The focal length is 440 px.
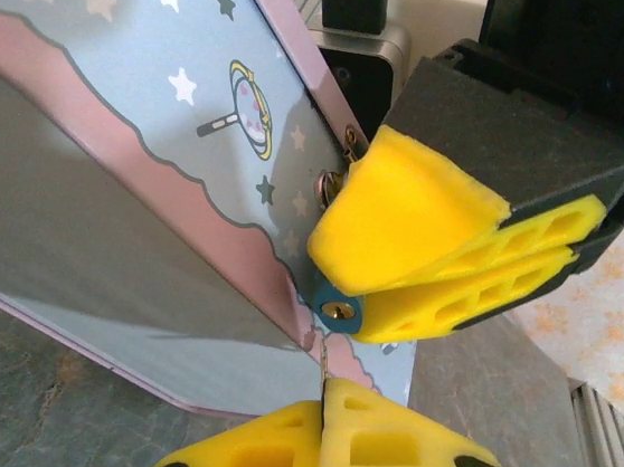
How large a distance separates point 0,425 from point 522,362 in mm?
559

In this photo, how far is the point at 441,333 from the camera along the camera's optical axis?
0.403 ft

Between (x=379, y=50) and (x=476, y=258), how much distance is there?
0.09 meters

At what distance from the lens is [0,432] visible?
0.551ft

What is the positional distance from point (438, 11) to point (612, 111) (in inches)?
2.89

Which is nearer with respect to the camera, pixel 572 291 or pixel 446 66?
pixel 446 66

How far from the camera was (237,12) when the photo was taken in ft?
0.30

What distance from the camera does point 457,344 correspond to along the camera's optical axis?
478 mm

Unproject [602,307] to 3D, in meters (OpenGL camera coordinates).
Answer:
(0.422, -0.108, -0.626)

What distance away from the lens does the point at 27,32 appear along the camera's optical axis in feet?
0.20

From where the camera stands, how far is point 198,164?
0.268 ft

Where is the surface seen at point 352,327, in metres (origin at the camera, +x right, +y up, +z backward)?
(0.010, -0.023, -0.105)

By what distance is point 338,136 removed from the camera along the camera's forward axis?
0.12 m

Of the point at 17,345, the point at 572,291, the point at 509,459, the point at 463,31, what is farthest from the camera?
the point at 572,291

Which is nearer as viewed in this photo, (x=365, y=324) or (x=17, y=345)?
(x=365, y=324)

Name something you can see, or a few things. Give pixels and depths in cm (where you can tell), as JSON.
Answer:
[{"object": "key", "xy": [324, 363]}, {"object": "tin", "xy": [132, 189], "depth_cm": 7.4}, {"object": "grey bench", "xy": [31, 423], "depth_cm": 17.6}, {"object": "padlock", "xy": [331, 307], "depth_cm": 10.3}]

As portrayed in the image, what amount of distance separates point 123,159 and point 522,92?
0.323 feet

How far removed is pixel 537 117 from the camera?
3.95 inches
